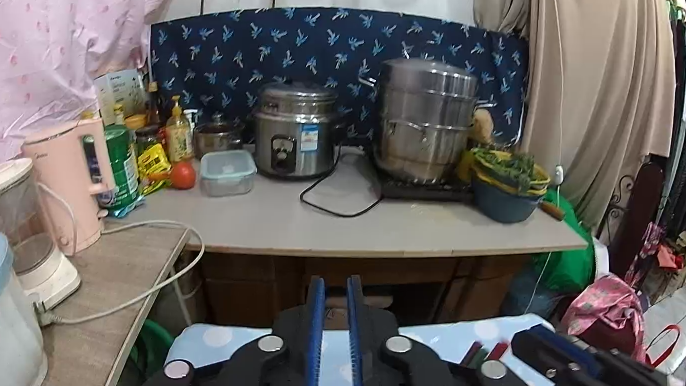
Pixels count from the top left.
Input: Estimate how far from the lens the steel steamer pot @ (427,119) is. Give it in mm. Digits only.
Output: 731
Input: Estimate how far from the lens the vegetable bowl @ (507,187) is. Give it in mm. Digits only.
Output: 697
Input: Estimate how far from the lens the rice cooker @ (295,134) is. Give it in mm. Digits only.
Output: 809
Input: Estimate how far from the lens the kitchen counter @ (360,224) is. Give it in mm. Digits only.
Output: 710
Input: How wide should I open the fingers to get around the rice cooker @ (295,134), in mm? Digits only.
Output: 226
